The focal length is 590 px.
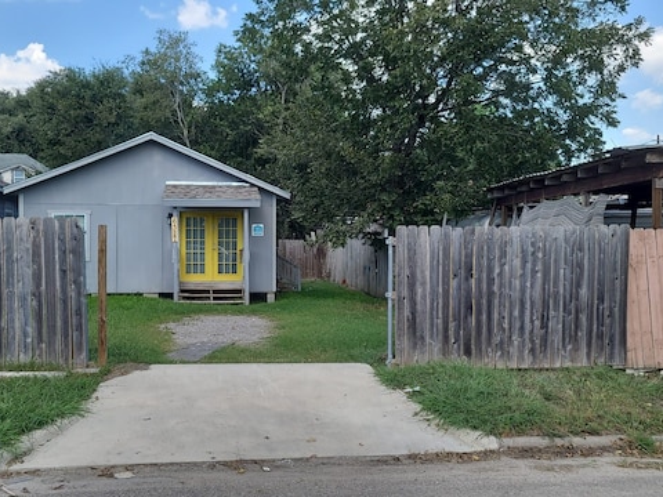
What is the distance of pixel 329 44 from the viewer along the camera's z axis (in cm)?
1609

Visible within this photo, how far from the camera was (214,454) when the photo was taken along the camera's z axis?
473 centimetres

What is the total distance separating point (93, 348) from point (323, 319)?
5353mm

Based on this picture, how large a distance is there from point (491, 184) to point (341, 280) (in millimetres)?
9908

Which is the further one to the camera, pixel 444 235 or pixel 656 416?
pixel 444 235

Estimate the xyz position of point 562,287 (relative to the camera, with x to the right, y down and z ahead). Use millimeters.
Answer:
(2916, 498, 7689)

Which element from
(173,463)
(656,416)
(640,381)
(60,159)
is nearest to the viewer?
(173,463)

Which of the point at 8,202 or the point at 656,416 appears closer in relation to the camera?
the point at 656,416

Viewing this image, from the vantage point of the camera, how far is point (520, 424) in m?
5.46

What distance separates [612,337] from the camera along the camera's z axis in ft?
25.2

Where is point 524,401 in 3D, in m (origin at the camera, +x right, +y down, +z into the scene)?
(1.88, 1.50, 5.93)

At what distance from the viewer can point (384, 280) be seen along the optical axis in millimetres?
17925

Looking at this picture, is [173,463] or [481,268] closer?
[173,463]

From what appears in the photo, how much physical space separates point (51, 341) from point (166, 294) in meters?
9.73

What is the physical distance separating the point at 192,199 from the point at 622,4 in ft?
42.9

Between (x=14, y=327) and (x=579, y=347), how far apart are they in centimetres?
695

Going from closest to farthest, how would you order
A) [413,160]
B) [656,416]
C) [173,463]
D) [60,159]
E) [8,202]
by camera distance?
[173,463] < [656,416] < [413,160] < [8,202] < [60,159]

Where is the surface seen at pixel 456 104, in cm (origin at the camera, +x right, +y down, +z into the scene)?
(319, -370, 1539)

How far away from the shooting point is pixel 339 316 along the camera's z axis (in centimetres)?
1312

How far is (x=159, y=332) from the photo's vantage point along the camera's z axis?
10697mm

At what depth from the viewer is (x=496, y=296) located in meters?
7.59

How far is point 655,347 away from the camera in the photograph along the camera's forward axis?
767 centimetres

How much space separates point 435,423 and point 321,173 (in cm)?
1156
